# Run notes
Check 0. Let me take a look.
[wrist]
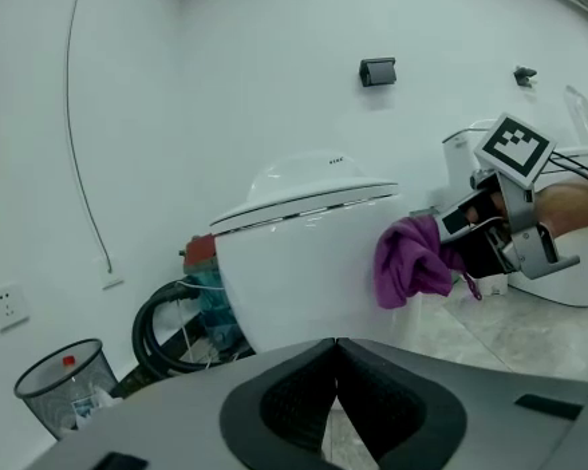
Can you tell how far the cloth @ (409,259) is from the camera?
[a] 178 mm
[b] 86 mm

a

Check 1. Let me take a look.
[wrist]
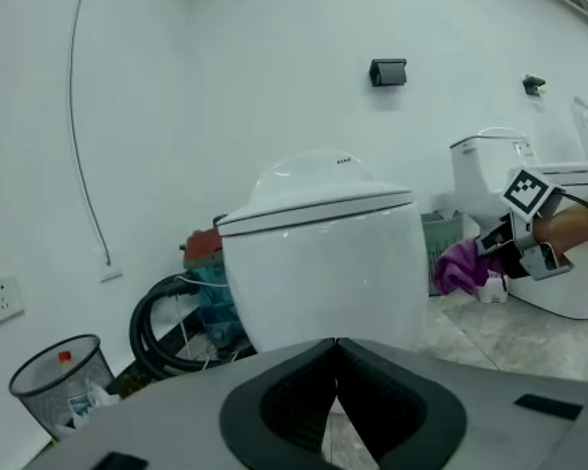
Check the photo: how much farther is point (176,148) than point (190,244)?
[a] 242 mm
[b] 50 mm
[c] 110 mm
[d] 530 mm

a

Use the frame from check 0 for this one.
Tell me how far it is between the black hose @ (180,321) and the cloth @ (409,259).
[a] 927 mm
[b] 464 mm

a

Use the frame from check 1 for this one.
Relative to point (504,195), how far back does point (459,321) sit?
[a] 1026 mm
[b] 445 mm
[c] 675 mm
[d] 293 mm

d

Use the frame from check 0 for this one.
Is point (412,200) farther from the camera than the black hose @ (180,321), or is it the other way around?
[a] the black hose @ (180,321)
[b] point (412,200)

b

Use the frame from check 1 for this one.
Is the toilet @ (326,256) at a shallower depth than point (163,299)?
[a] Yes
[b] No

a

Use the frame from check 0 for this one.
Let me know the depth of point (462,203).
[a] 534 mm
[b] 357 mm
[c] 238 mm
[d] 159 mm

d

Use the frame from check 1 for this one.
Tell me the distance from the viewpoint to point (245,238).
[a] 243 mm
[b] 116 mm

a

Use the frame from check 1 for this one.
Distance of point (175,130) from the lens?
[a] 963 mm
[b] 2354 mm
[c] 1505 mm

a

